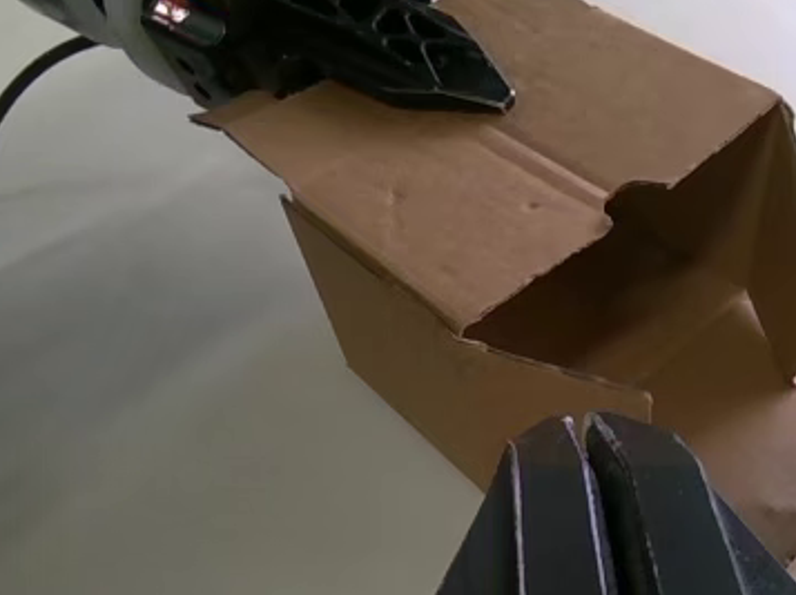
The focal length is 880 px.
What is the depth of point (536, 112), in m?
0.206
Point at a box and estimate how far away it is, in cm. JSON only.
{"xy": [522, 252], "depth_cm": 17.7}
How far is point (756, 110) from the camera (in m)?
0.202
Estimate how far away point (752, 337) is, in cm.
24.2
